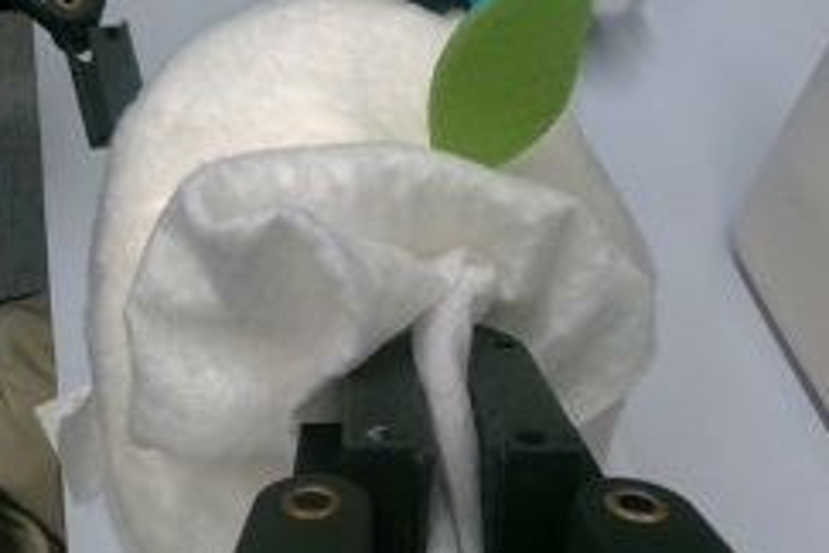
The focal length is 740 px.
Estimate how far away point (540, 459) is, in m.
0.075
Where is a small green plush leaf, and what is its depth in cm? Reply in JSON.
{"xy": [506, 63], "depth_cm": 9.6}
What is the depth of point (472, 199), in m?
0.098
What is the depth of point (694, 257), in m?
0.354
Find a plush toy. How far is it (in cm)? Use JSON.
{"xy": [363, 196], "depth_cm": 9.6}
